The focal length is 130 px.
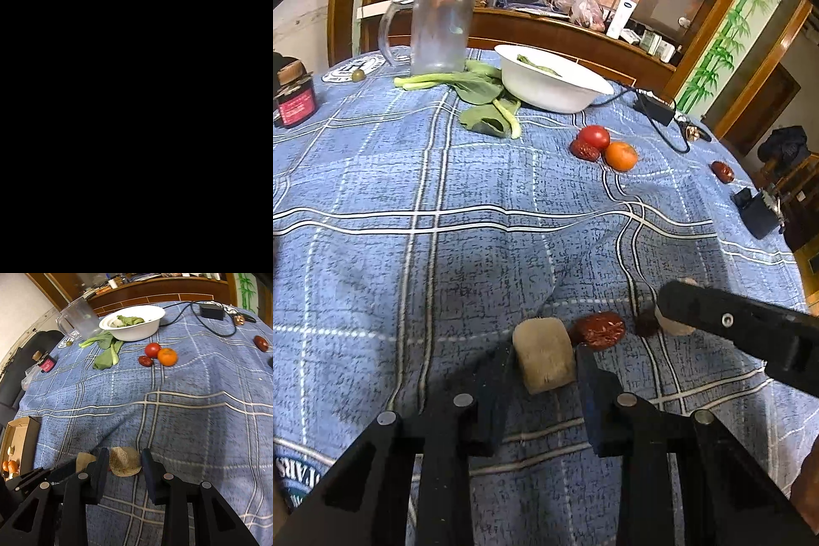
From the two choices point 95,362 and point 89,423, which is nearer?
point 89,423

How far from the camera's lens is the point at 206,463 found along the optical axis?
0.398ft

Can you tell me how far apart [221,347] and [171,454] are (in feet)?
0.66

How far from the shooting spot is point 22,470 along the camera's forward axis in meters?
0.17

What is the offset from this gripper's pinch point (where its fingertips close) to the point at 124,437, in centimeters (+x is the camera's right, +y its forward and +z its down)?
(-0.4, 4.4, -0.7)

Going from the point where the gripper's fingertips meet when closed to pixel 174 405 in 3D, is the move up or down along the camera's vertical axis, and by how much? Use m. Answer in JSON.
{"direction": "up", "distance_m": 0.051}

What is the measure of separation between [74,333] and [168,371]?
50.5cm

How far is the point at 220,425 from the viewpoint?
0.413 feet

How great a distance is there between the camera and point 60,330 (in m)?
0.30

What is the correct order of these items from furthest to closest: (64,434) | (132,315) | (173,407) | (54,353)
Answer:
(54,353) → (132,315) → (64,434) → (173,407)

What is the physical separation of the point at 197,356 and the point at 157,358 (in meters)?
0.07

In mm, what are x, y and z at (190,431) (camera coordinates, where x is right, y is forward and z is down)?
(66, 146, 26)

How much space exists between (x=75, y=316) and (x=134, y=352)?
0.22 meters

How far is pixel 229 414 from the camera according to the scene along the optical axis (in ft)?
0.41

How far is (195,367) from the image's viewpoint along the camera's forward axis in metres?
0.18

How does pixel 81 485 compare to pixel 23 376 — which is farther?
pixel 23 376

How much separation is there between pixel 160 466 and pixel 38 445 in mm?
281

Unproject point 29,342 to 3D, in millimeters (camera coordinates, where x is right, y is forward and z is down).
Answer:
(-1013, 803, -692)

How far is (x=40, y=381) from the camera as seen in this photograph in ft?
1.21

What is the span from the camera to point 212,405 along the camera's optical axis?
0.14 metres

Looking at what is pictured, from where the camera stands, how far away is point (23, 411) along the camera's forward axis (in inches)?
12.34

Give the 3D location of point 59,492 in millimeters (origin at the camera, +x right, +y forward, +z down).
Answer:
(-46, 56, 51)

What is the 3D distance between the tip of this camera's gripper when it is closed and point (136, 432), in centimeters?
4.7

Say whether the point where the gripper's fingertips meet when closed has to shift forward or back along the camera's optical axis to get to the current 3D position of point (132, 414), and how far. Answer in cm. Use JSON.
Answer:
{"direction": "forward", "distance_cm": 4.5}

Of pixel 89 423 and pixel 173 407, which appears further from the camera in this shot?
pixel 89 423

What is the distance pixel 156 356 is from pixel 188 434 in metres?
0.14

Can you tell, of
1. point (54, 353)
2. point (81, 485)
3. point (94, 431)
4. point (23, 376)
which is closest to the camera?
point (81, 485)
